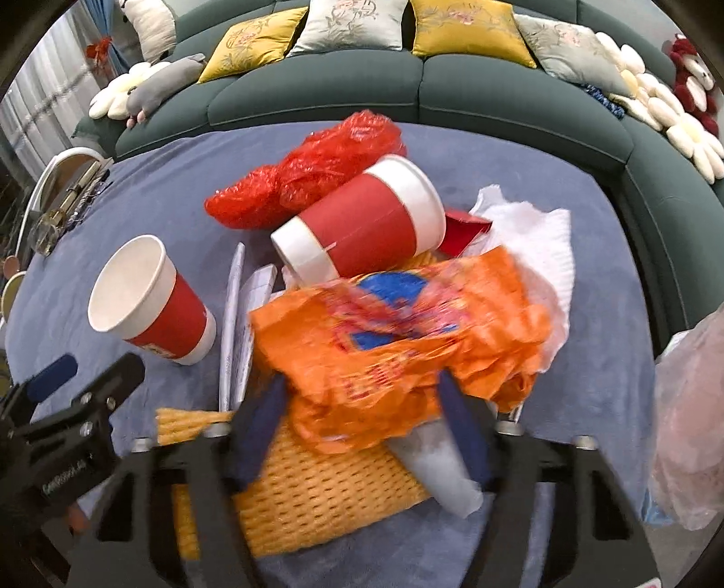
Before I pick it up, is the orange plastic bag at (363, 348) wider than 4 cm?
yes

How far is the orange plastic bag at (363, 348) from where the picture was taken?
approximately 11.7 cm

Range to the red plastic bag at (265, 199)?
approximately 18.6 cm

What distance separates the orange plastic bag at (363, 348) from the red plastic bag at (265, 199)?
approximately 13.8 cm

